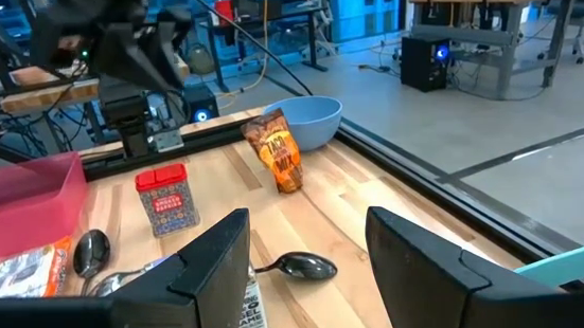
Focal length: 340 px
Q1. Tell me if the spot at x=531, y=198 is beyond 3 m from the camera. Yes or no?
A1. No.

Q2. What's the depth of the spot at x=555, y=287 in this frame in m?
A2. 0.21 m.

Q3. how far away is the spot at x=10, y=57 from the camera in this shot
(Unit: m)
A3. 1.51 m.

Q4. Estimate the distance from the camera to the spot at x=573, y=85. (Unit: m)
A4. 3.19 m.

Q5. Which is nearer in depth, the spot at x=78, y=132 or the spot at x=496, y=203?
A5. The spot at x=496, y=203.

